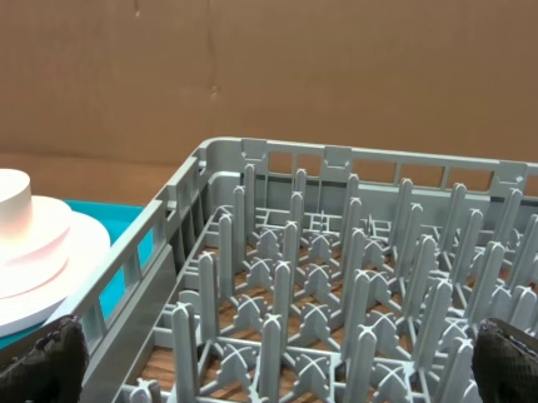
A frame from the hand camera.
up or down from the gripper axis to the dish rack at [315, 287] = down
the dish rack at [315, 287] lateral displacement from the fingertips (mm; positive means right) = 33
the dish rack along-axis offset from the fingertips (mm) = 224
